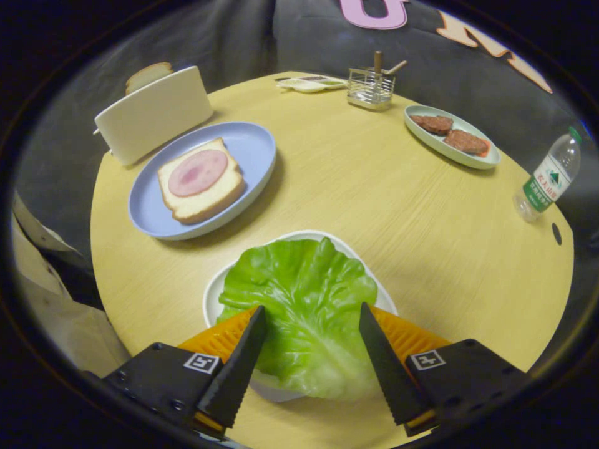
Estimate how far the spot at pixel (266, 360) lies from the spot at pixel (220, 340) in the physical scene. about 5 cm
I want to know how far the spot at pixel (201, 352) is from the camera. about 8 cm
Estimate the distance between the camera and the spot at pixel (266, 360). about 12 cm
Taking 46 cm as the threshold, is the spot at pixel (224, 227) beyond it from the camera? nope
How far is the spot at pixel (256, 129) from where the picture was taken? about 25 cm
